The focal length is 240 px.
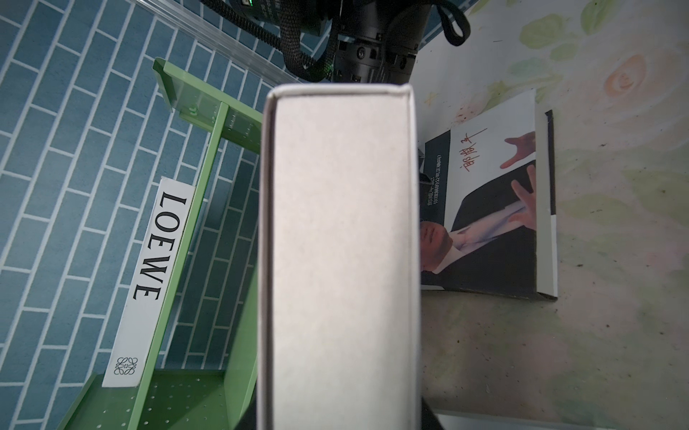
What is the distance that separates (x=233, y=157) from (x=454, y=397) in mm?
645

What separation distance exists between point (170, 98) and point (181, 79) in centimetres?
11.2

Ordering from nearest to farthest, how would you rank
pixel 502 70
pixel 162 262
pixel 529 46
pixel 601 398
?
pixel 601 398
pixel 529 46
pixel 502 70
pixel 162 262

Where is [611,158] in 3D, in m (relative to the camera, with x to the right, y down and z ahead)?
(0.221, -0.058, 0.193)

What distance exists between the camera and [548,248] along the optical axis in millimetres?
196

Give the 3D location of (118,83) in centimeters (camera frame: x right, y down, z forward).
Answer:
(-46.6, -30.8, 52.0)

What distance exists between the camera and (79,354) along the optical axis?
48.1 centimetres

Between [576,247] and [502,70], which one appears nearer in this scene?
[576,247]

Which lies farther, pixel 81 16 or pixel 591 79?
pixel 81 16

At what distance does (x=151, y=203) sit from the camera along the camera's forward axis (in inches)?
21.41

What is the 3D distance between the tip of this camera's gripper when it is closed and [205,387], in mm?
566

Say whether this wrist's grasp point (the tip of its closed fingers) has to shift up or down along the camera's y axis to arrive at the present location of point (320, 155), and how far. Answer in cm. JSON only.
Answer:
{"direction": "up", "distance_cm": 6.9}

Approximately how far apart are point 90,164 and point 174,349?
0.41 m

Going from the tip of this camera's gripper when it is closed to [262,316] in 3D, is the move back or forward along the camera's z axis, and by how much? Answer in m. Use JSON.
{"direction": "back", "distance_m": 0.037}

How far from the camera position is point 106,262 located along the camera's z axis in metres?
0.50

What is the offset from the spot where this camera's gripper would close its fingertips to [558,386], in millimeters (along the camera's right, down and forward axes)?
(174, 57, 92)

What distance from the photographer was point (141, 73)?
54.0cm

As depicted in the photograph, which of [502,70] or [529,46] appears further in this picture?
[502,70]

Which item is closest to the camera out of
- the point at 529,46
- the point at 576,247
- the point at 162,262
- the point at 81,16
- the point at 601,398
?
the point at 601,398

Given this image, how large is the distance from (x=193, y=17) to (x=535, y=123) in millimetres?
731

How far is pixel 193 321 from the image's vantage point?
58.0cm

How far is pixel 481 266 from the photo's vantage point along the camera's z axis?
217mm

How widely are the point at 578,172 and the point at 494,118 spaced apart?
0.277ft

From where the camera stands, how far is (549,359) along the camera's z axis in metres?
0.19

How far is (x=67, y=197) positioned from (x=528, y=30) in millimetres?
793

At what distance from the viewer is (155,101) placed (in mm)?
552

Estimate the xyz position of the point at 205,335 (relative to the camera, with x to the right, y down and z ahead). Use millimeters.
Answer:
(-317, 229, 591)
